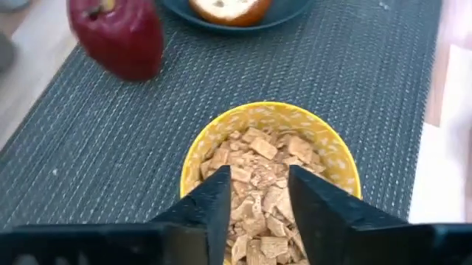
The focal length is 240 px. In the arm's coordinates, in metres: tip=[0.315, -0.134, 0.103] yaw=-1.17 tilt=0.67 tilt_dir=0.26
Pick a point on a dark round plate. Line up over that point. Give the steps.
Dark round plate: at (274, 18)
Where the gripper would land: (243, 189)
Gap right in the picture ≈ 0.041 m
Gap up in the picture ≈ 0.191 m
Picture right, in the arm's axes = (cos(yaw), sin(yaw)) = (cos(-1.17), sin(-1.17)) = (0.390, -0.921)
Picture up, in the arm's axes = (-sin(yaw), cos(yaw)) = (0.921, 0.390)
Move = gap right × picture right + gap up × picture up = 0.041 × (0.390, -0.921) + 0.191 × (0.921, 0.390) = (0.192, 0.037) m
Target = tip + move = (0.315, -0.134) + (0.192, 0.037) = (0.507, -0.097) m
Length of the move = √(0.192² + 0.037²) = 0.196 m
Lined up to begin with (within 0.02 m)? 0.196 ≥ 0.02, so no
